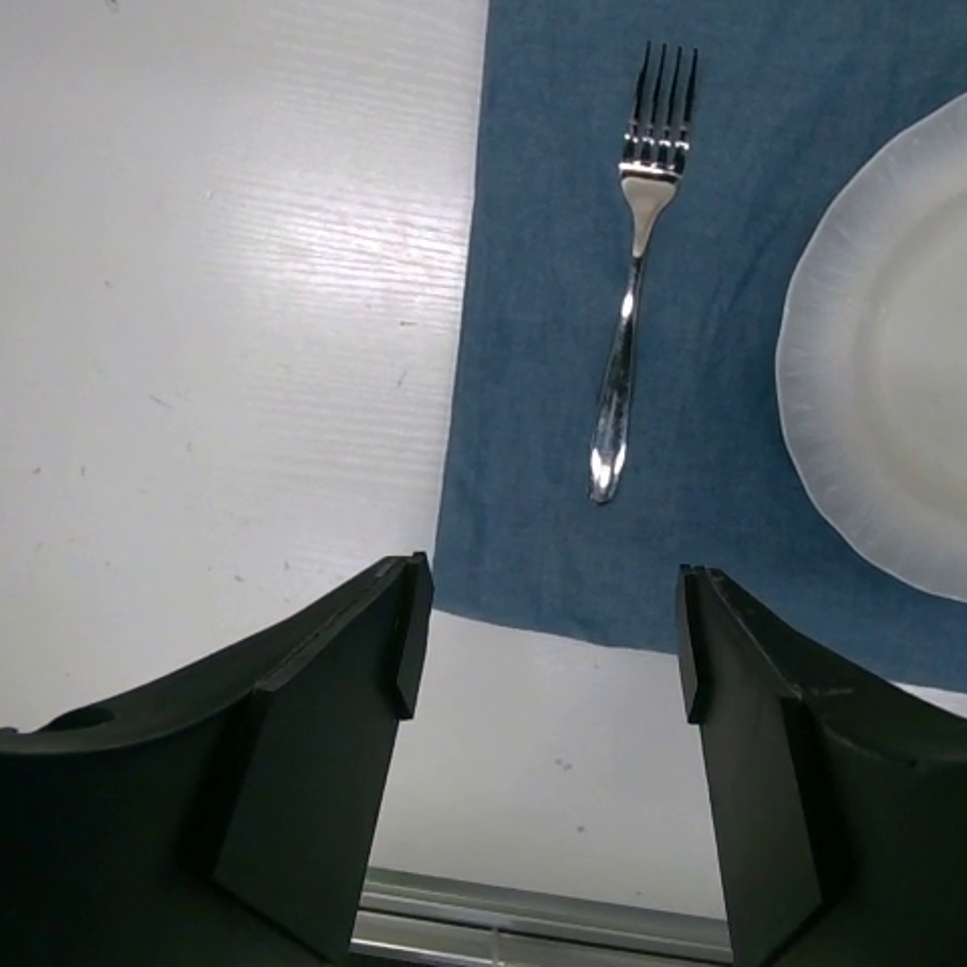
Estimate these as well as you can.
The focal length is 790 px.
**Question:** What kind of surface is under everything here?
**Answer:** A white tabletop

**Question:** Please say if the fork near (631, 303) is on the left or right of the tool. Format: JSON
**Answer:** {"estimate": "right"}

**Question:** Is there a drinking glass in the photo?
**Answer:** No, there is no drinking glass in view.

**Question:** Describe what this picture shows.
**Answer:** A shiny metal fork lies on a blue cloth to the left of a pale round plate, with two dark gripper fingers in the foreground.

